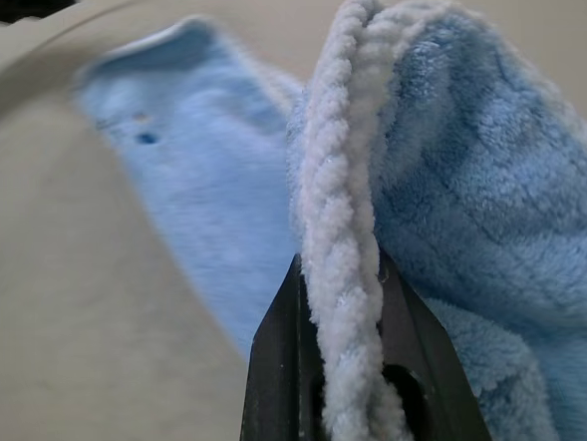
Could you tell me how far apart the spot at (417, 263) and the spot at (219, 267) really are?
a) 9.5 centimetres
b) 36.4 centimetres
c) 18.6 centimetres
d) 4.9 centimetres
a
Could you tell me how far apart the spot at (30, 129) and the spot at (446, 158) really are?
a) 13.3 centimetres
b) 28.7 centimetres
b
Could you tell me how far apart the spot at (221, 209) and the spot at (42, 296) really are?
a) 9.7 centimetres
b) 6.6 centimetres
a
Which is closer to the camera if you compare the spot at (417, 263) and the spot at (221, 209)?
a) the spot at (221, 209)
b) the spot at (417, 263)
b
Depth reading at the spot at (518, 137)?
a) 4.3 centimetres
b) 2.3 centimetres
c) 8.2 centimetres
c
Along the viewing direction, how far away is the spot at (30, 129)?
a) 27.1 centimetres
b) 43.6 centimetres
a
The spot at (446, 158) is how far from the camera?
a) 18.5 centimetres
b) 9.0 centimetres
c) 38.1 centimetres
d) 4.3 centimetres
b
